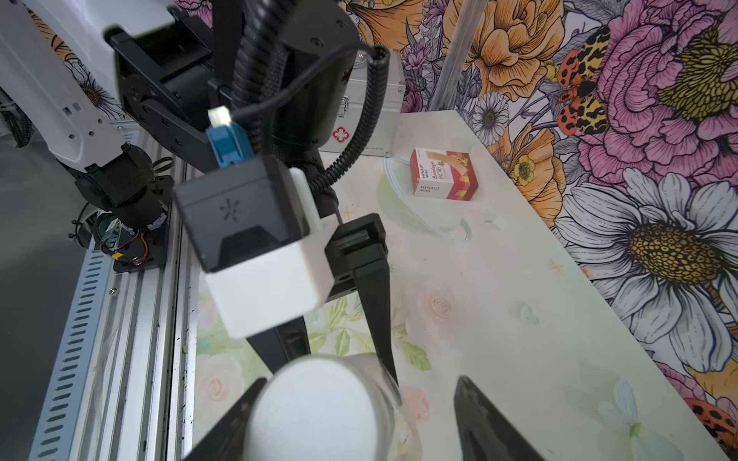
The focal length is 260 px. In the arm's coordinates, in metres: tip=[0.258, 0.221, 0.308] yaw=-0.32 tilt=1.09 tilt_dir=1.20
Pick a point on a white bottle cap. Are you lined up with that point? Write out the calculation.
White bottle cap: pixel (315, 411)
Going straight down, the gripper lands at: (363, 388)
Offset right in the picture ≈ -0.015 m
Offset up in the picture ≈ -0.008 m
Picture right, in the arm's axes = (cos(yaw), sin(yaw)) = (cos(-0.32), sin(-0.32)) = (0.949, -0.315)
Picture up, in the arm's axes = (-sin(yaw), cos(yaw)) = (0.315, 0.949)
Move = offset right · picture right + offset up · picture up = -0.015 · (0.949, -0.315) + (-0.008) · (0.315, 0.949) = (-0.017, -0.003) m
Target = tip + move = (0.258, 0.221) + (-0.017, -0.003) = (0.241, 0.218) m
Length of the move = √((-0.017)² + (-0.003)²) = 0.017 m
Lined up (within 0.02 m)? 0.017 < 0.02, so yes
